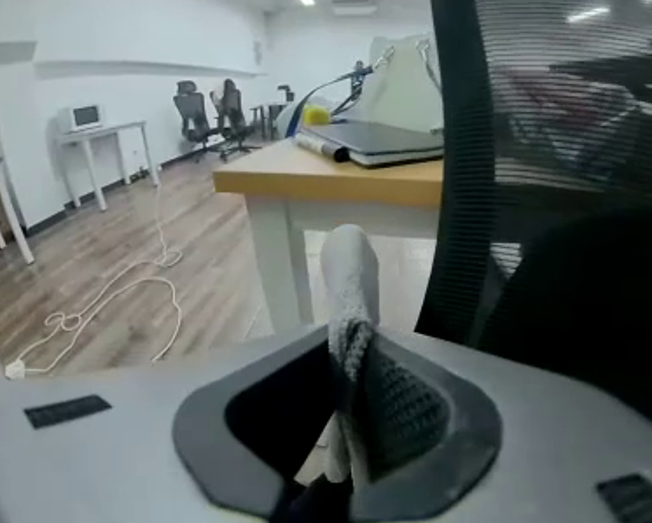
- depth reading for the surface at (275,41): 418 cm
- Euclidean distance the surface at (231,13) to the wooden desk at (348,179): 565 cm
- range the surface at (336,205) to the surface at (523,233): 17 cm
